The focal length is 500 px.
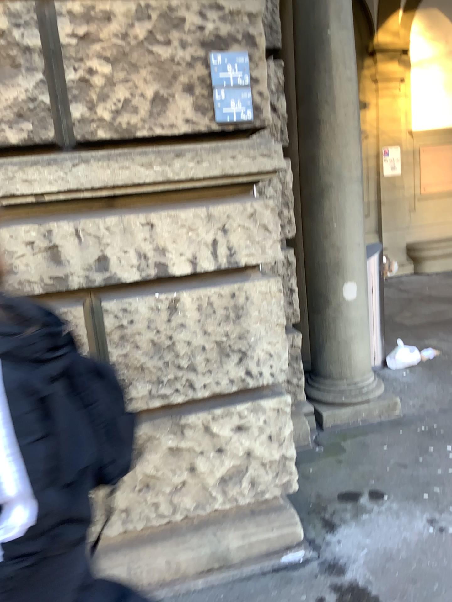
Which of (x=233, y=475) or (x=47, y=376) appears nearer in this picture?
(x=47, y=376)

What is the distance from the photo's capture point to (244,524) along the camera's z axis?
2164 millimetres

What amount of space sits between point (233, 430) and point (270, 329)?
17.6 inches

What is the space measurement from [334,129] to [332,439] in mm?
1939

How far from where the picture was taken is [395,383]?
390 cm

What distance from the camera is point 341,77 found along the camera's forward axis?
304cm

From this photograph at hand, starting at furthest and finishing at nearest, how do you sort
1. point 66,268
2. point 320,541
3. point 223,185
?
1. point 320,541
2. point 223,185
3. point 66,268

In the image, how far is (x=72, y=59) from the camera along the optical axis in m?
1.67

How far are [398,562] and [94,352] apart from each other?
1.62 m

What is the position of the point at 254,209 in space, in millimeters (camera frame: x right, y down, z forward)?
(112, -325, 1901)

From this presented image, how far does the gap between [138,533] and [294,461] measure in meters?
1.17

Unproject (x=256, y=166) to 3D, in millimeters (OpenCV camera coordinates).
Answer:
(117, -472, 1843)

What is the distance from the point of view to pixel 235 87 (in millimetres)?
1801

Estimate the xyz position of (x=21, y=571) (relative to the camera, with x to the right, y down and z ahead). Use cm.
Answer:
(-43, 59, 105)

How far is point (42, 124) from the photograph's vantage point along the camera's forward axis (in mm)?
1683

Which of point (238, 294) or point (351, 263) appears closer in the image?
point (238, 294)

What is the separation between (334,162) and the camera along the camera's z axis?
313cm

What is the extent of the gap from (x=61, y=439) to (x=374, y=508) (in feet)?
6.30

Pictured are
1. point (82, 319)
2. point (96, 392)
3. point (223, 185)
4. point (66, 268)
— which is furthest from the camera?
point (223, 185)

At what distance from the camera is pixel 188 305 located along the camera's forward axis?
1.91 meters

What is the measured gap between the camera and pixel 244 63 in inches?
70.8

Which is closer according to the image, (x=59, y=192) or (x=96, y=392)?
(x=96, y=392)

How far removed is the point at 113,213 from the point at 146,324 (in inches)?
16.8
